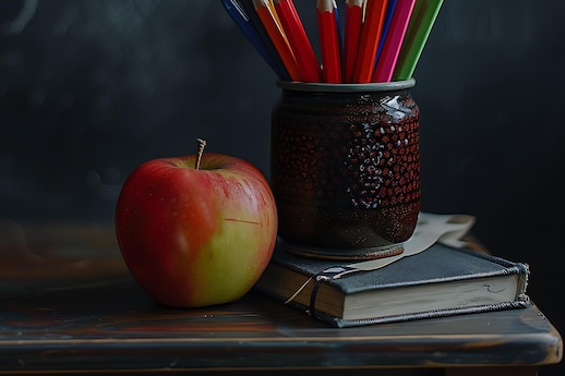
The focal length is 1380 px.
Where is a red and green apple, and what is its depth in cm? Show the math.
Pixel: (195, 227)
Opposite edges: (117, 233), (276, 220)
Size in the image = √((276 - 117)² + (233 - 220)²) = 160 px
True size ≈ 8.1 cm
Depth = focal length · true size / size in the image = 1380 · 8.1 / 160 = 69.9 cm
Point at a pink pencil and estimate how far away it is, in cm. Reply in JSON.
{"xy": [399, 23], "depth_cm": 73.2}
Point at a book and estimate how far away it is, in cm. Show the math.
Pixel: (396, 286)
Opposite edges: (254, 288), (527, 283)
Size in the image = √((527 - 254)² + (288 - 283)²) = 273 px
True size ≈ 14.1 cm
Depth = focal length · true size / size in the image = 1380 · 14.1 / 273 = 71.3 cm
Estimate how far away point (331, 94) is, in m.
0.741
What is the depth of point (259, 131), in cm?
91.7
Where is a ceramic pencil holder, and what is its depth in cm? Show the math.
Pixel: (345, 168)
Opposite edges: (345, 85), (347, 257)
Size in the image = √((347 - 345)² + (257 - 85)²) = 172 px
True size ≈ 9.3 cm
Depth = focal length · true size / size in the image = 1380 · 9.3 / 172 = 74.6 cm
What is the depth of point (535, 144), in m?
0.916
